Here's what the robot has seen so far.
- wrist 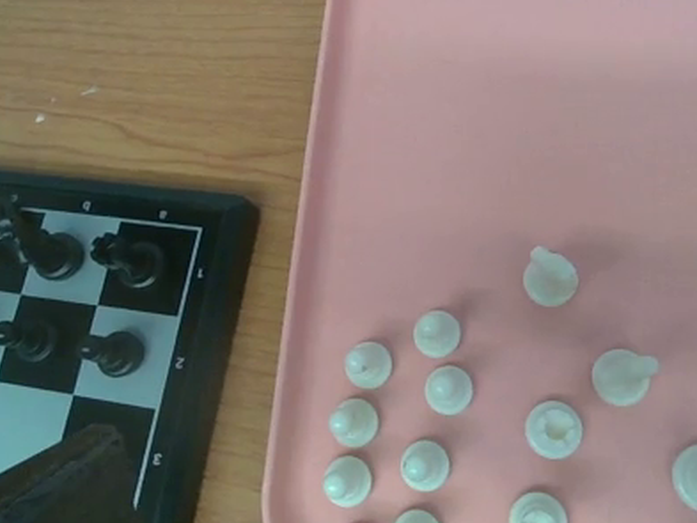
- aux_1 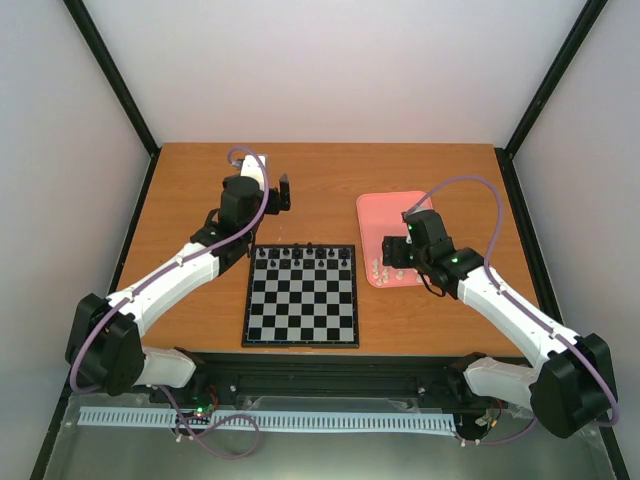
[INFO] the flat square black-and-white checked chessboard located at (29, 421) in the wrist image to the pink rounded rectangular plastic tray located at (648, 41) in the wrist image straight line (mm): 260
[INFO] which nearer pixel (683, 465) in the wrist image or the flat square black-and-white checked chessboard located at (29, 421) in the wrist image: pixel (683, 465) in the wrist image
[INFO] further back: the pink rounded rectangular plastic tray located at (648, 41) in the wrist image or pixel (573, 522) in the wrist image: pink rounded rectangular plastic tray located at (648, 41) in the wrist image
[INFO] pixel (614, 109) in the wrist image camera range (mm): 243
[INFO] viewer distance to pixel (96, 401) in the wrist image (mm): 249
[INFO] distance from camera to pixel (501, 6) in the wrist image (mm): 264
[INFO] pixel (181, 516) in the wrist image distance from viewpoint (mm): 240
